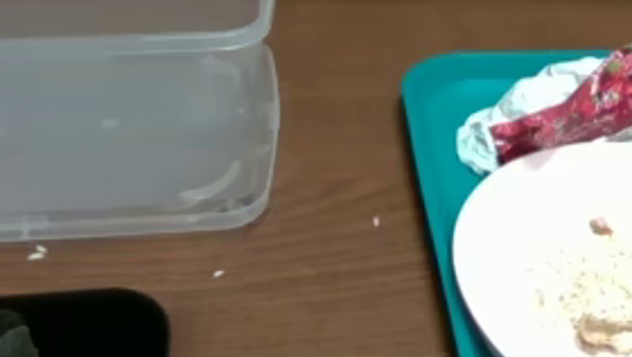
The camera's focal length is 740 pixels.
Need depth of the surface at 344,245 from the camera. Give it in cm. 37
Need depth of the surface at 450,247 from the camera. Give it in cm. 35
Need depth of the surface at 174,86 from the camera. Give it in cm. 33
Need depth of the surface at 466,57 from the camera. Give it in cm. 48
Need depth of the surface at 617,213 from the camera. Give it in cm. 36
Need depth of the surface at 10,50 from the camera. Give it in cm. 31
